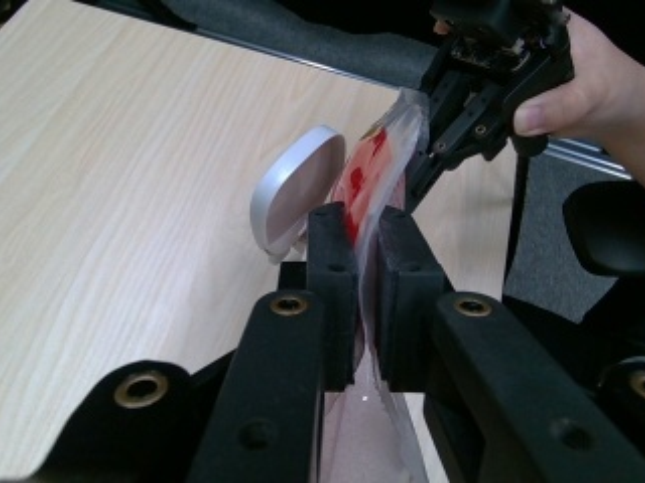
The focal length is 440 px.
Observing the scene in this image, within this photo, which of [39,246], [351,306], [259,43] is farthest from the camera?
[259,43]

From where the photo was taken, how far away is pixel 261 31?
130.0 cm

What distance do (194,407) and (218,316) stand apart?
0.321m

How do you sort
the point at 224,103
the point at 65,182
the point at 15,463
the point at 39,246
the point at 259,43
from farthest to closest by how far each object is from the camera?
the point at 259,43 > the point at 224,103 > the point at 65,182 > the point at 39,246 > the point at 15,463

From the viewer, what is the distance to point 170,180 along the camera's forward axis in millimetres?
427

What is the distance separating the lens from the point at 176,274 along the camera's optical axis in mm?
385

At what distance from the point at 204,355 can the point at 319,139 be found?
212 millimetres

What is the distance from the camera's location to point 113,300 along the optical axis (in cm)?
37.2

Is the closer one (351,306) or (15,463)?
(351,306)

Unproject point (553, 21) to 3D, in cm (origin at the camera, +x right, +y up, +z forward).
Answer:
(12.0, 11.5, 22.5)

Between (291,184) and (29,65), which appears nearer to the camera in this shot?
(291,184)

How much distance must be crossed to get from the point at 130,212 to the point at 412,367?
38.0 centimetres

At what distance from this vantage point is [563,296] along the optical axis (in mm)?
1084

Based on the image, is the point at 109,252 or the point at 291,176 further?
the point at 109,252

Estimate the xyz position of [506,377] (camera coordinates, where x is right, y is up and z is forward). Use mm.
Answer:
(25, -18, 59)

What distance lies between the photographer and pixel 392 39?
51.40 inches

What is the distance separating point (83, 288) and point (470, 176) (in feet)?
1.254

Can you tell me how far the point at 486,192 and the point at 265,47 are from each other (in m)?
1.028

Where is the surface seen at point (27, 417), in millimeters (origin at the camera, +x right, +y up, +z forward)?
(-222, -133, 329)

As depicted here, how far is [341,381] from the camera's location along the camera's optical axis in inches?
3.54

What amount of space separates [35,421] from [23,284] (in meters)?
0.115

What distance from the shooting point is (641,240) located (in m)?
0.361

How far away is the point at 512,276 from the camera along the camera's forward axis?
1.092 m
